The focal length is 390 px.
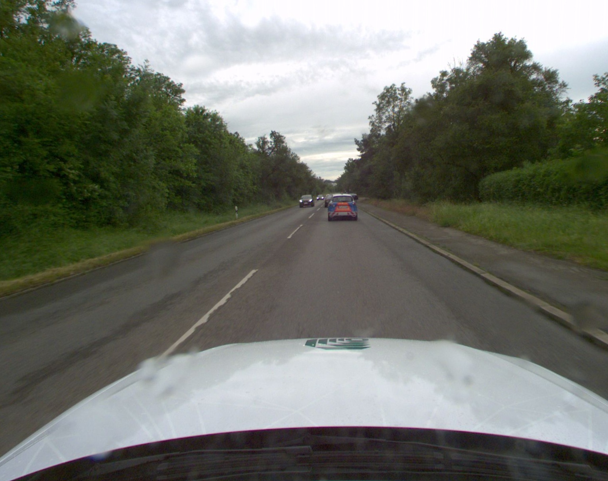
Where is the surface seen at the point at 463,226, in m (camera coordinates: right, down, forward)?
(5.76, -0.50, 13.56)

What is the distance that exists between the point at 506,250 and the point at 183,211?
2391 cm

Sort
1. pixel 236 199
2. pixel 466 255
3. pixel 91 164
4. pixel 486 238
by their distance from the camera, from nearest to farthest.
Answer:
pixel 466 255, pixel 486 238, pixel 91 164, pixel 236 199

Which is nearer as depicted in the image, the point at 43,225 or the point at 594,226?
the point at 594,226

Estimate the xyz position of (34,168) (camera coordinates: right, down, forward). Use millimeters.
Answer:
(-9455, -2578, 14170)

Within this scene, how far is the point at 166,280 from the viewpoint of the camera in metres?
7.99

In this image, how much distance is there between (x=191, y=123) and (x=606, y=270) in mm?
30604

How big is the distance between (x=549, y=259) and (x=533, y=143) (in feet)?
51.5

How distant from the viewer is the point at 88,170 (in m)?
16.5

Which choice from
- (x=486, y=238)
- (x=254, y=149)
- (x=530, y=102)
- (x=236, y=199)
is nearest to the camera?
(x=486, y=238)

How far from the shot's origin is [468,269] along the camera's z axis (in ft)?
24.2

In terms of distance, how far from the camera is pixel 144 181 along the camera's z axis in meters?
18.6

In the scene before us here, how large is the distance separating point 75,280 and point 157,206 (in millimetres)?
10738

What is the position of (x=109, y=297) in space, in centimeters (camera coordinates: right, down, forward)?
(-330, 91, 704)

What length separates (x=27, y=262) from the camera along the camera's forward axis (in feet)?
35.5

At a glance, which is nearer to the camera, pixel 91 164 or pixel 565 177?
pixel 565 177

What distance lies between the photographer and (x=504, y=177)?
17.3 metres

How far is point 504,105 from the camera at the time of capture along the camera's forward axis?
21.6 metres

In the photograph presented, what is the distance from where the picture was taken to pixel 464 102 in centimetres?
2102

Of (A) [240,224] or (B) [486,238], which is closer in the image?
(B) [486,238]

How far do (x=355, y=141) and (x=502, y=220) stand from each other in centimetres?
5066

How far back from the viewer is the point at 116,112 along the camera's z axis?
16990mm

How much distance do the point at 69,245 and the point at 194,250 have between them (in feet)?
12.1
